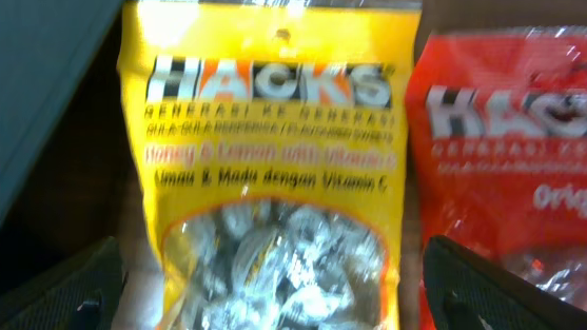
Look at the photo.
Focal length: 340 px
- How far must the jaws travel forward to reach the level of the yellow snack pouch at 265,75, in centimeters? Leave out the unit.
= 5.0
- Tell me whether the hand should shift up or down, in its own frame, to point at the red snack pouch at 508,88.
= up
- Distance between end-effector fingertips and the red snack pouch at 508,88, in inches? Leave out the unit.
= 4.1
